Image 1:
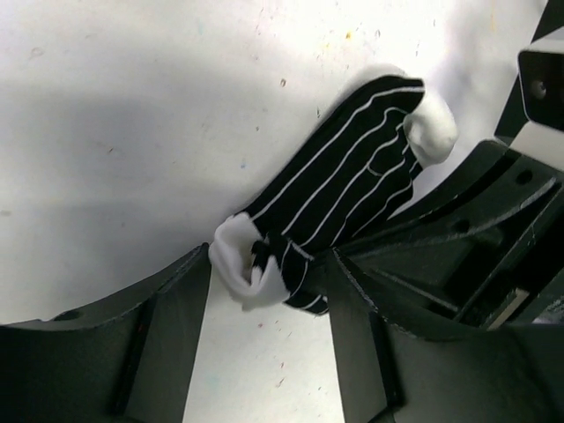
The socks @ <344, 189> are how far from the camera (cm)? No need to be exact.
About 18cm.
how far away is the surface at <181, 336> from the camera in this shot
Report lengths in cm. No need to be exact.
Maybe 11cm.
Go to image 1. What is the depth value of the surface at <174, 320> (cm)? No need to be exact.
10cm, roughly.
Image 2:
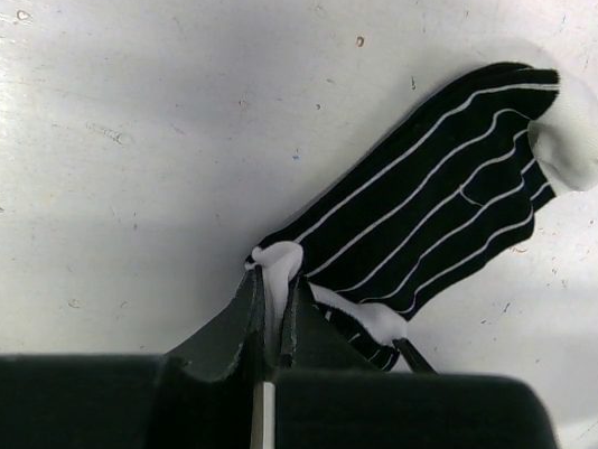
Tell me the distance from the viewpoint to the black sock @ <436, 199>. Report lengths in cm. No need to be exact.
It's 17cm away.
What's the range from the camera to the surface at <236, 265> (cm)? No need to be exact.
The camera is 15cm from the surface at <236, 265>.
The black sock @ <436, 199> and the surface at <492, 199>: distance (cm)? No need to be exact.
Estimated: 3cm.
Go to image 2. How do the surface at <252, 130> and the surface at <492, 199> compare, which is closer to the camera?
Pretty sure it's the surface at <252, 130>.
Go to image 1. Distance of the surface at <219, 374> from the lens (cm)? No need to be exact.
The depth is 18cm.
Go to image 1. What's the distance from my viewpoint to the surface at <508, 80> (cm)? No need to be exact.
The camera is 28cm from the surface at <508, 80>.
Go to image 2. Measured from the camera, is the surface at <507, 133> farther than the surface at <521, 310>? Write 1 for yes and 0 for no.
0
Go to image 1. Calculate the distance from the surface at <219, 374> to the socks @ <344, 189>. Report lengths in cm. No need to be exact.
Straight line: 12cm.
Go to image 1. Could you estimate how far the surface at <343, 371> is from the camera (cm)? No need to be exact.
About 11cm from the camera.
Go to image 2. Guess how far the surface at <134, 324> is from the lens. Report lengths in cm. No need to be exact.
15cm, roughly.
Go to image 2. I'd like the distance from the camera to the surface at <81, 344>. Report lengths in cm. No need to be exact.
14cm, roughly.
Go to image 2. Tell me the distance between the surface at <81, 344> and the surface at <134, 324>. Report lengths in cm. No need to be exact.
Approximately 2cm.
